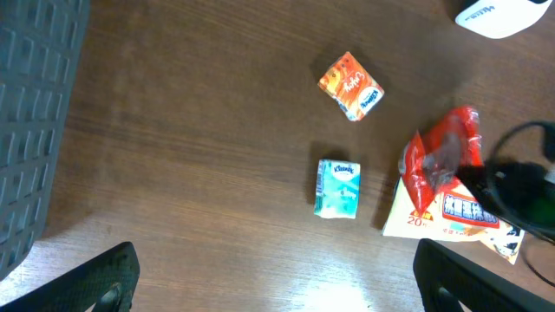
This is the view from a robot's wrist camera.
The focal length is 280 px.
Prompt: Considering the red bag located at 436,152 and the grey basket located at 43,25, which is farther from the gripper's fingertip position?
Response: The red bag

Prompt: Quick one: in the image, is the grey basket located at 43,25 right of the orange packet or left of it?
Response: Left

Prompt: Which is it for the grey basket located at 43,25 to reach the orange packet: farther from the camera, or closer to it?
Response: Farther

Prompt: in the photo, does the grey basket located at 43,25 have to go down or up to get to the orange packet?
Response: Down

